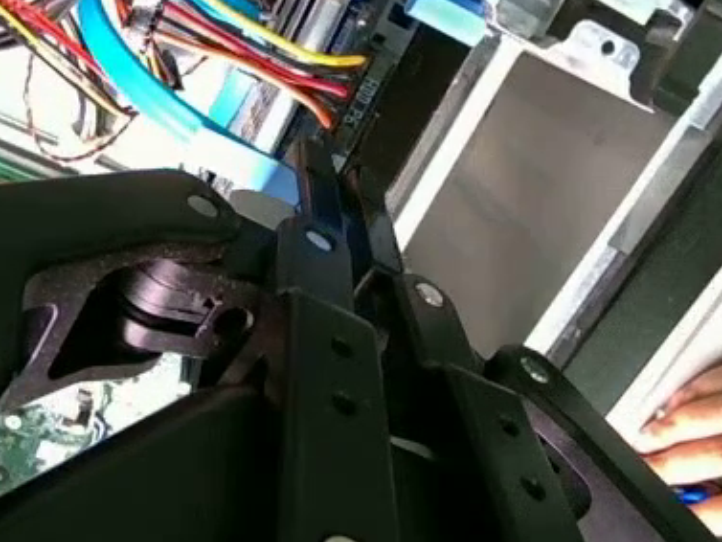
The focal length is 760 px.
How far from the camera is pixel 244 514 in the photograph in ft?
0.243

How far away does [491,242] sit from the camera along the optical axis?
0.276m

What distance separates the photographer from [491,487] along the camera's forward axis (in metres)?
0.085

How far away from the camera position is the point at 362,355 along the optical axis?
0.094m

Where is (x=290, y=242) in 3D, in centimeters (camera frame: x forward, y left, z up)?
(11.7, 1.1, 0.4)

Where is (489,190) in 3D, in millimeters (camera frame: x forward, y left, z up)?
(291, -48, 30)

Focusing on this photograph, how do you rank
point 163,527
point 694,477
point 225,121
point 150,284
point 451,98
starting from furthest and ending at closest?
point 694,477 > point 225,121 > point 451,98 > point 150,284 > point 163,527

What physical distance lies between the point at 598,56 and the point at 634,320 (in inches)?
2.40

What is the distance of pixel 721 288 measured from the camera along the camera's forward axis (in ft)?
1.330

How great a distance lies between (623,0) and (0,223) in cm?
12.7

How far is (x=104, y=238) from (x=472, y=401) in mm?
51

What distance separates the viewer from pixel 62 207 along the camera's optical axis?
9.2cm

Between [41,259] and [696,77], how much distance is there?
13.9 cm

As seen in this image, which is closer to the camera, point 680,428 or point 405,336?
point 405,336

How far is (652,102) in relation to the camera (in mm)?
166

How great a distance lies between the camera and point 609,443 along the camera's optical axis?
0.116 metres

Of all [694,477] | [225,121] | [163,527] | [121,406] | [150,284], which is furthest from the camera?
[694,477]

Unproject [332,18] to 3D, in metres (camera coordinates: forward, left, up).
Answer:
(0.166, 0.006, 0.056)

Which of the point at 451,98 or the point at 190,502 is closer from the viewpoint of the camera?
the point at 190,502

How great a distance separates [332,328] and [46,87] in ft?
0.813

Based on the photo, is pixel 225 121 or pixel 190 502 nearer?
pixel 190 502

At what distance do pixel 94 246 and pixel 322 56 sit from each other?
0.083m

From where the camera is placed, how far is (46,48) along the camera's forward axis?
222mm
